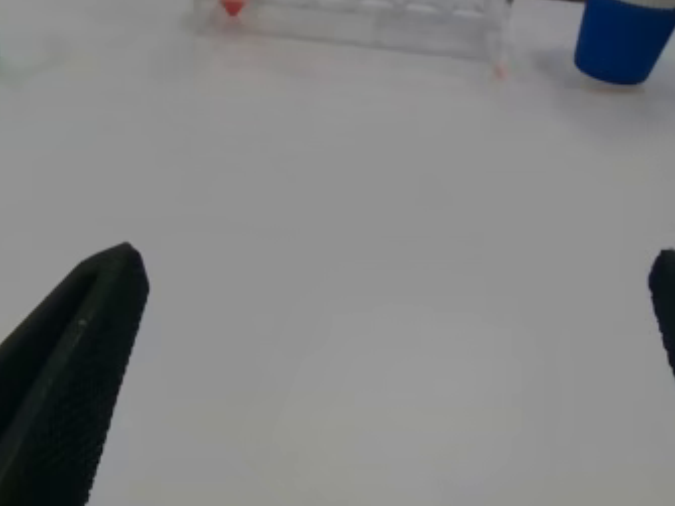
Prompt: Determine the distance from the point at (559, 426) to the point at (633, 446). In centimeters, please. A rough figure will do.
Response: I'd say 3 centimeters.

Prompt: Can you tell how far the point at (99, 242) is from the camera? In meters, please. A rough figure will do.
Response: Close to 0.33 meters.

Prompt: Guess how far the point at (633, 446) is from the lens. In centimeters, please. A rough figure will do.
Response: The depth is 26 centimeters.

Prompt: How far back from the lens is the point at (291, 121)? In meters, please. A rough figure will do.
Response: I'd say 0.43 meters.

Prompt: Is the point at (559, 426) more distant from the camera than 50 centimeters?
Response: no

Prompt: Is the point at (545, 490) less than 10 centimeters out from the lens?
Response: no

